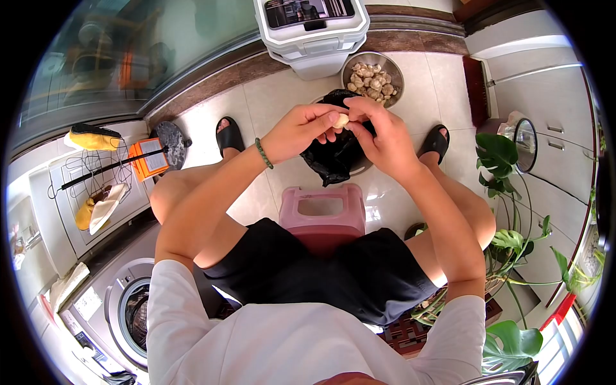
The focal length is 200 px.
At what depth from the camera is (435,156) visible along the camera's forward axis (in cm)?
64.3

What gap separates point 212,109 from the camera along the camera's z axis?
72.7cm

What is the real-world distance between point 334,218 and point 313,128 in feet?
1.27

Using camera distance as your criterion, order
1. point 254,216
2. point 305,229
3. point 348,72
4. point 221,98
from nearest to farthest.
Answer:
point 305,229
point 348,72
point 221,98
point 254,216

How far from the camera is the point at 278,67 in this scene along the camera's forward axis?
25.74 inches

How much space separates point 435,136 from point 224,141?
2.794 feet

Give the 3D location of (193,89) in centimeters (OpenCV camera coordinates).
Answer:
(-53.1, -50.2, 67.8)

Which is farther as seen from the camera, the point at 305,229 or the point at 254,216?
the point at 254,216

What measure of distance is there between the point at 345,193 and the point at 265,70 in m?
0.59

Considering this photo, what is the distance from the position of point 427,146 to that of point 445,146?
89 millimetres

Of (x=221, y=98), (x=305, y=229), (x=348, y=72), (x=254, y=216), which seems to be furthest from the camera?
(x=254, y=216)

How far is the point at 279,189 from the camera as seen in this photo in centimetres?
84.4

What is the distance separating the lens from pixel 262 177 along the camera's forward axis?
0.83 metres

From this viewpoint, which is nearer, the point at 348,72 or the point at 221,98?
the point at 348,72

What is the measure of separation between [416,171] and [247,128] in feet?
2.31

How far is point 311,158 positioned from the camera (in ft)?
1.67

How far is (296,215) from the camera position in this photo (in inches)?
25.07

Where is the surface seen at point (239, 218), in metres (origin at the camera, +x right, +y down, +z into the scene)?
(-0.346, 0.088, 0.917)

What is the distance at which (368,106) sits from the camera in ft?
0.65

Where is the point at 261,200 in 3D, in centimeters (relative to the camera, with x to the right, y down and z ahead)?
(-21.9, 0.1, 86.6)

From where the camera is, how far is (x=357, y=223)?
0.59 m

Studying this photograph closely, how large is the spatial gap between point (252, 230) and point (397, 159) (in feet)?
1.24

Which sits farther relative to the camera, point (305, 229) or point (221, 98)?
point (221, 98)
